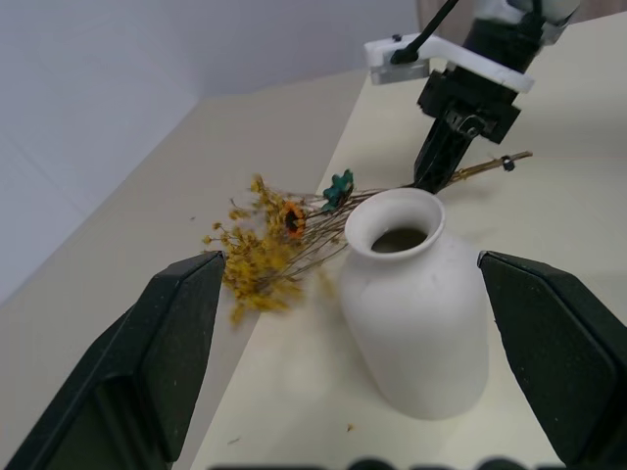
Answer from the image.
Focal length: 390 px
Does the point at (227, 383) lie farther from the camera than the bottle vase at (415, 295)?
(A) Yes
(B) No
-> (A)
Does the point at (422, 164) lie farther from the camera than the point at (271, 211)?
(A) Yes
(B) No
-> (B)
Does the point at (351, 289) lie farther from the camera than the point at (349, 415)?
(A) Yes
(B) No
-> (B)
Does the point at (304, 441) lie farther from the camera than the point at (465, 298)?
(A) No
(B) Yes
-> (B)
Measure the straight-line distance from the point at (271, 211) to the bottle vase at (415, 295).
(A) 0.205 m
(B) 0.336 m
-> (A)
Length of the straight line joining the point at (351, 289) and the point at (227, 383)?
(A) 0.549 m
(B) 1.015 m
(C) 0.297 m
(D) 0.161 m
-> (D)
